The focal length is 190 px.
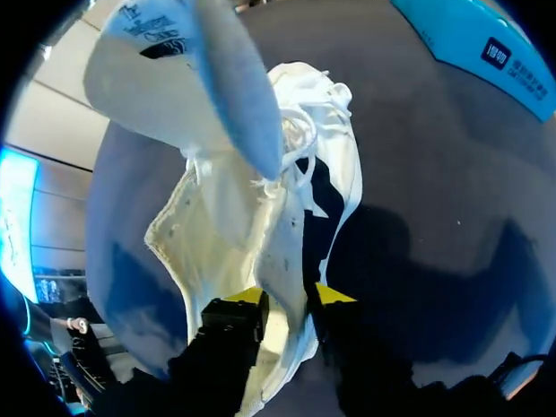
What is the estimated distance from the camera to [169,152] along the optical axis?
0.825ft

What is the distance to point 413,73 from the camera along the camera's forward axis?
14.7 cm

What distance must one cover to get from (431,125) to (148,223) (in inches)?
15.77

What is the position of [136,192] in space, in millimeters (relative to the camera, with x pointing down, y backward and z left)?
(-31, -274, 259)

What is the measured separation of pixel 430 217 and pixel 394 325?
0.106 meters

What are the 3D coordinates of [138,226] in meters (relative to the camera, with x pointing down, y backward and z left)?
(0.028, -0.259, 0.240)

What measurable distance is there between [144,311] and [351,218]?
0.359 m

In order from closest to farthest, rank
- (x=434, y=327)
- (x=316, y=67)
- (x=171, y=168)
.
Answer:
1. (x=434, y=327)
2. (x=316, y=67)
3. (x=171, y=168)

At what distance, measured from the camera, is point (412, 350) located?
112mm

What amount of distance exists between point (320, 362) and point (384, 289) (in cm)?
10.1

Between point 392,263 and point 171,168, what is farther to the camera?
point 171,168

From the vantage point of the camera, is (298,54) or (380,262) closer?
(380,262)

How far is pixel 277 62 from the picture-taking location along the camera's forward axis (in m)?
0.212

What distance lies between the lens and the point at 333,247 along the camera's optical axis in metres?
0.158

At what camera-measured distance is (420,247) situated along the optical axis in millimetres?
130

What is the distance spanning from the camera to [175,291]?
212mm

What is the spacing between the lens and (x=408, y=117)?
0.147 metres
